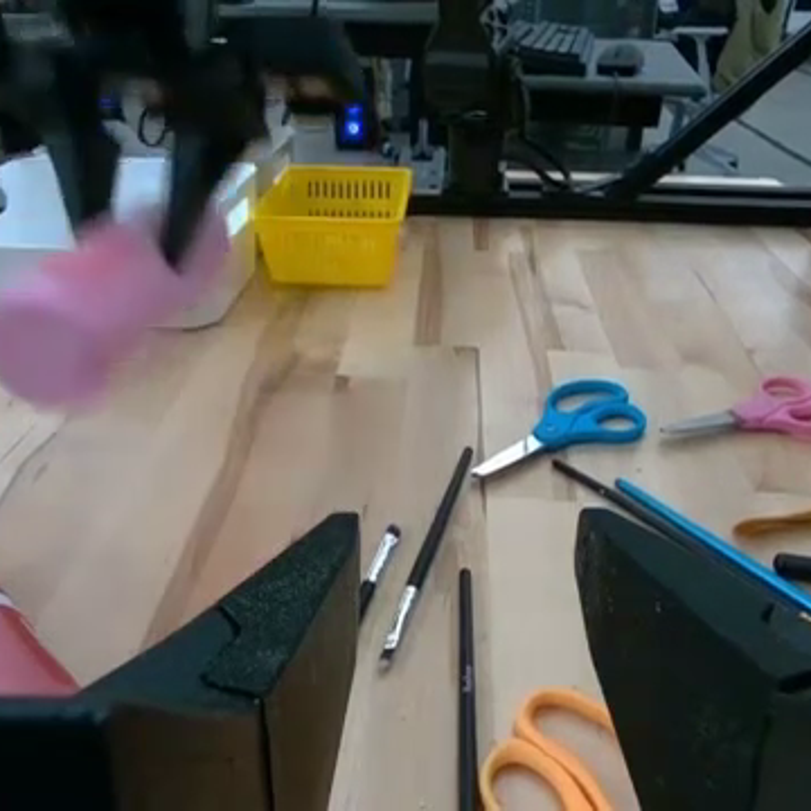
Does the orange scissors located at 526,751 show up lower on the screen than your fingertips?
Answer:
Yep.
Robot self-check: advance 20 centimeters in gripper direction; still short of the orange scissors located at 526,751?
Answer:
Nope
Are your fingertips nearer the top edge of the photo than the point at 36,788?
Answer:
Yep.
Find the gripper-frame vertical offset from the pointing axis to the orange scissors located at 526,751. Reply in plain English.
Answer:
In the tool frame, the up-or-down offset from the tool line to the orange scissors located at 526,751 is 12.7 centimeters down.
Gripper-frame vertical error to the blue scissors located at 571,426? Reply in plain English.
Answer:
The gripper's vertical error to the blue scissors located at 571,426, expressed in its own frame, is 8.5 centimeters down.
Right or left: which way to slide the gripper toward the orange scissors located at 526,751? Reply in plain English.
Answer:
Measured against the claw, the orange scissors located at 526,751 lie right.
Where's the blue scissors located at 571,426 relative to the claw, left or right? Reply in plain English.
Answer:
For alignment with the blue scissors located at 571,426, the direction of travel is right.
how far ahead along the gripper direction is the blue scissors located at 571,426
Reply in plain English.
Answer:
Counting only the direction the gripper points, the blue scissors located at 571,426 are ahead of the jaw tips by 26.9 centimeters.
